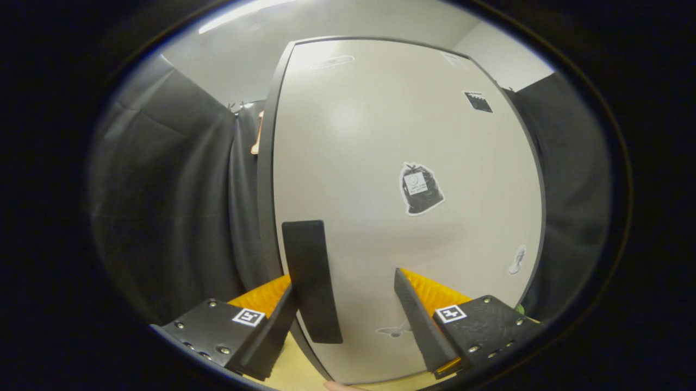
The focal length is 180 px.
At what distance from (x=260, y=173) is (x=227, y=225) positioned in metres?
0.745

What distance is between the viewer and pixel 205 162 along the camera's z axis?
1.887 ft

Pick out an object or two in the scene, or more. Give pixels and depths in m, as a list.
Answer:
- black handle (311,279): 0.109 m

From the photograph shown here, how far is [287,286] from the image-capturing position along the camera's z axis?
10.8 cm

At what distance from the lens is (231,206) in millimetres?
697

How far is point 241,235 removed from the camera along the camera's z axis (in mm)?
684

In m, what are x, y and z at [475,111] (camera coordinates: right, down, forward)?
(0.155, -0.132, 0.156)

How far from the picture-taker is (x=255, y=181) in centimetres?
73.8

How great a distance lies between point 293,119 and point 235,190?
2.480 ft

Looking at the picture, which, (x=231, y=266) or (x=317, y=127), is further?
(x=231, y=266)

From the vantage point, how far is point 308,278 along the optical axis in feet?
0.357

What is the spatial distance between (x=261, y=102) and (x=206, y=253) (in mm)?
1017

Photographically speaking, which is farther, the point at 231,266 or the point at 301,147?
the point at 231,266

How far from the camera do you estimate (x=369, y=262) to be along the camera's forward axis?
14.2cm

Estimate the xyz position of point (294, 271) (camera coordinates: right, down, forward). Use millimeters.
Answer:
(-40, 54, 108)

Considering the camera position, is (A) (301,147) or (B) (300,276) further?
(A) (301,147)

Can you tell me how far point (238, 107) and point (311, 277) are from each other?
129.6cm

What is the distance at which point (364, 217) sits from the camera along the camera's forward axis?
0.474 feet
